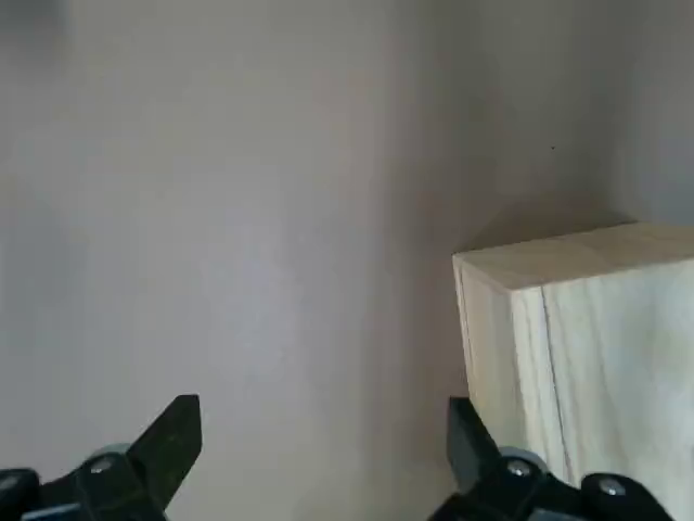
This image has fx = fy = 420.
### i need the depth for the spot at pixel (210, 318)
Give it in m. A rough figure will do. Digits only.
0.58

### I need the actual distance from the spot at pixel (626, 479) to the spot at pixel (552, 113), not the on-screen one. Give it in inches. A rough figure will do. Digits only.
21

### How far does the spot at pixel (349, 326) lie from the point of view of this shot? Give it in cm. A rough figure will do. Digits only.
58

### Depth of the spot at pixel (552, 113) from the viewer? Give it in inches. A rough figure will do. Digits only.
21

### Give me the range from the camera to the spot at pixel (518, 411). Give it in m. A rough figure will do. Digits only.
0.39

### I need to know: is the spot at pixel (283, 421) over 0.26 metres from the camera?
Yep

